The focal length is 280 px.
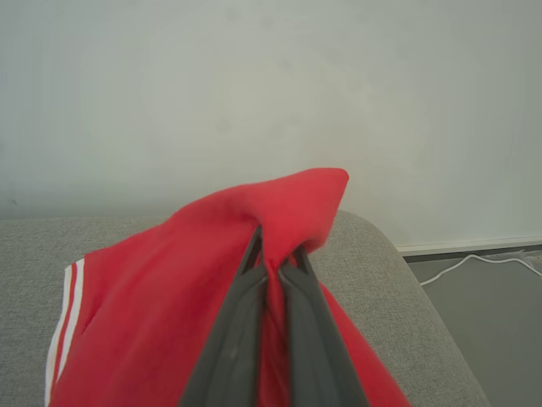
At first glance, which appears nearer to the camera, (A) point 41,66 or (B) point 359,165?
(A) point 41,66

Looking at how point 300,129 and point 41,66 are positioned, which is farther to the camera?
point 300,129

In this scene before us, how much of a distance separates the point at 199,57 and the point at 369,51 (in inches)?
8.01

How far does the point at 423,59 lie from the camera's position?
35.2 cm

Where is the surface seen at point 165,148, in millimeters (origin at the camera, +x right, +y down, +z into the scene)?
(-140, -74, 375)

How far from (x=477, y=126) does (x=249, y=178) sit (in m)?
0.403

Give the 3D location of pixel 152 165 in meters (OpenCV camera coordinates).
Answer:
(-0.164, -0.052, 0.390)

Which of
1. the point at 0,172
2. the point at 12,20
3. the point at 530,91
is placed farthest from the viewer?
the point at 530,91

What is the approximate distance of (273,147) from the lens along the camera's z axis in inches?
16.22

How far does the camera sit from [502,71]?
1.284 ft

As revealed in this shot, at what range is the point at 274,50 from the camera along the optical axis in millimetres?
311

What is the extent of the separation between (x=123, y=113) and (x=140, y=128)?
2.4 cm

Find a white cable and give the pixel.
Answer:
[505,260]

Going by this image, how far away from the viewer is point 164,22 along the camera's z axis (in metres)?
0.271

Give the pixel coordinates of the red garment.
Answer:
(160, 306)

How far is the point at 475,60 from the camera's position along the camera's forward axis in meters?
0.368

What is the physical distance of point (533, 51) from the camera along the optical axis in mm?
383

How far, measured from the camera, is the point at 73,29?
0.848 ft

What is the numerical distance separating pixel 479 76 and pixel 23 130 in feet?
1.980

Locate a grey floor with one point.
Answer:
(516, 316)
